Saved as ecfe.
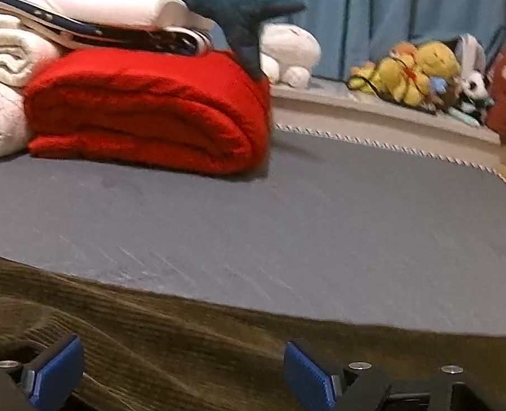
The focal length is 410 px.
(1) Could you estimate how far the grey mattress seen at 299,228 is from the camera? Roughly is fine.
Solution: Depth: 0.71 m.
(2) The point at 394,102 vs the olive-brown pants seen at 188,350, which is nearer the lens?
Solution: The olive-brown pants seen at 188,350, it seems.
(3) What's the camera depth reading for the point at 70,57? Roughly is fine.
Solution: Close to 0.87 m.
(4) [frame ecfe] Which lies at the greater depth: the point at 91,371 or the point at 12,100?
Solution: It would be the point at 12,100.
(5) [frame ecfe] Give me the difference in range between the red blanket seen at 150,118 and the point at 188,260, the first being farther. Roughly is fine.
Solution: That's about 0.26 m.
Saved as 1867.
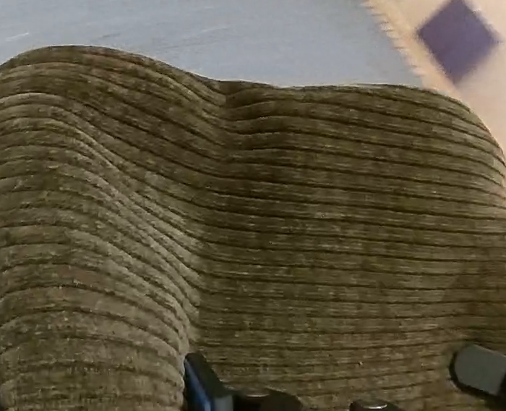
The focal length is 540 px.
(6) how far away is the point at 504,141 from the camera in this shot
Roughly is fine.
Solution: Looks like 1.41 m.
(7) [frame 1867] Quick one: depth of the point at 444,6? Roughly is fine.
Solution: Around 1.42 m.
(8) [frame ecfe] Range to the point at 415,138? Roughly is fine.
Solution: The depth is 1.30 m.
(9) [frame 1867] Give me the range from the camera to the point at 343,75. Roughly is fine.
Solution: 0.81 m from the camera.
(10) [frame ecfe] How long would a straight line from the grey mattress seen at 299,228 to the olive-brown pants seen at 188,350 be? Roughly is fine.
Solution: About 0.37 m, straight-line.
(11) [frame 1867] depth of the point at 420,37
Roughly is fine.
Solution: Roughly 1.47 m from the viewpoint.
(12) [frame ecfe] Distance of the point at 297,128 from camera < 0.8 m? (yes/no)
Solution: No.
